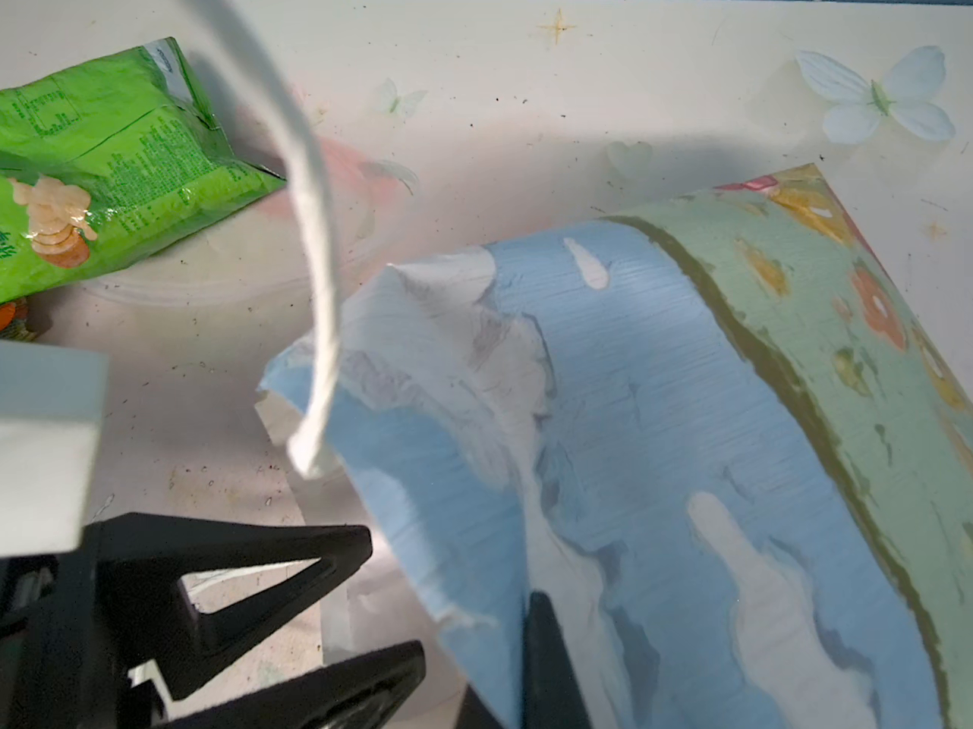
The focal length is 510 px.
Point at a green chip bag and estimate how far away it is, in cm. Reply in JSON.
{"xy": [70, 171], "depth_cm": 32.9}
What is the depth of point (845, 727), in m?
0.108
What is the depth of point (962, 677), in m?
0.127
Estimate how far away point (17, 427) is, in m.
0.080
